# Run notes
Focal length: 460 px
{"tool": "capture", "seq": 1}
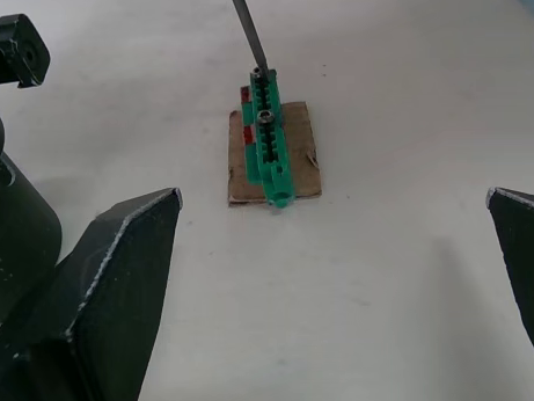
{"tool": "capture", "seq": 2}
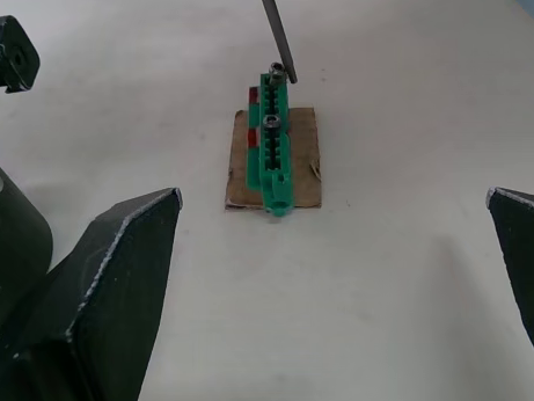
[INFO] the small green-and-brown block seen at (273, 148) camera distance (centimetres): 13.4
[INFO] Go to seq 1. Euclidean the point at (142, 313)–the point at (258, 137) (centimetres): 6.9
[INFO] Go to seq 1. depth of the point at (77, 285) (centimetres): 6.4
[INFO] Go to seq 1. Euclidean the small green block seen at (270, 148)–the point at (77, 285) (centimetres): 8.0
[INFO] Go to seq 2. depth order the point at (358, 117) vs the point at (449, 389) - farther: point at (358, 117)
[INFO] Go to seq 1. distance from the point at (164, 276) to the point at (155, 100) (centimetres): 9.3
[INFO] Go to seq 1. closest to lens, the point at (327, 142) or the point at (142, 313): point at (142, 313)
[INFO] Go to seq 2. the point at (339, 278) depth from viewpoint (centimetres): 11.6
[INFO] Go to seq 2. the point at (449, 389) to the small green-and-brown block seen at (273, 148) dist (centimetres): 7.6
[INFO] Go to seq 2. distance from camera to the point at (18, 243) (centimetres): 11.8
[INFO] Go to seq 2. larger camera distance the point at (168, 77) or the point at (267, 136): point at (168, 77)
